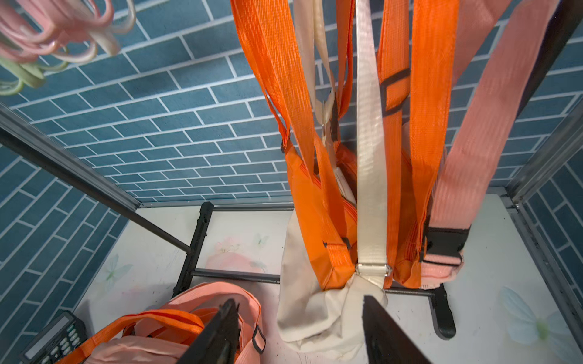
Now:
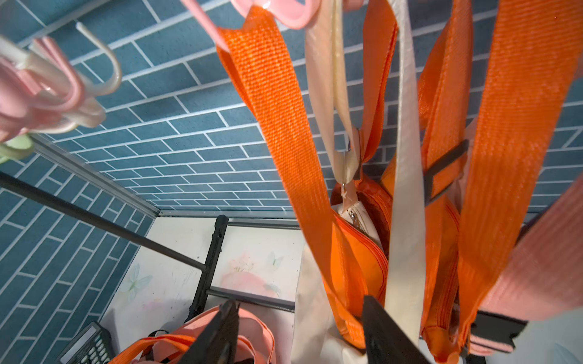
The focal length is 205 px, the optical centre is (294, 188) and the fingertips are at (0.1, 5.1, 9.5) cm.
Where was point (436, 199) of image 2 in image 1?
[391, 115]
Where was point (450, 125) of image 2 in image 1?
[396, 50]
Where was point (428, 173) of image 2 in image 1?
[383, 85]
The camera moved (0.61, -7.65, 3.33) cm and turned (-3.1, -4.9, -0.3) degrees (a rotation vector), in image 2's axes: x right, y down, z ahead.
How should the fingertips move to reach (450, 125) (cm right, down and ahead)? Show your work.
Same point in image 1: (396, 50)
Lens distortion: small, but non-square pixels can throw off triangulation
Depth by eye ≈ 11.7 cm
Right of the camera ≈ 8.9 cm
Down from the camera ≈ -3.4 cm
Offset = (right, down, depth) - fingertips = (8.9, -3.4, 11.7) - (0.1, 5.1, 9.5) = (8.8, -8.5, 2.2) cm
Between the fingers? no
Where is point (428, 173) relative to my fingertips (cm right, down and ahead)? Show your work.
Same point in image 1: (383, 85)
Lens distortion: small, but non-square pixels can throw off triangulation
Depth by eye ≈ 12.1 cm
Right of the camera = (x - centre x) · depth / focal length = (428 - 294) · 12.1 / 205 = 7.9 cm
Down from the camera = (y - centre y) · depth / focal length = (173 - 188) · 12.1 / 205 = -0.9 cm
Offset = (right, down, depth) - fingertips = (7.9, -0.9, 12.1) - (0.1, 5.1, 9.5) = (7.8, -6.0, 2.6) cm
Between the fingers? no
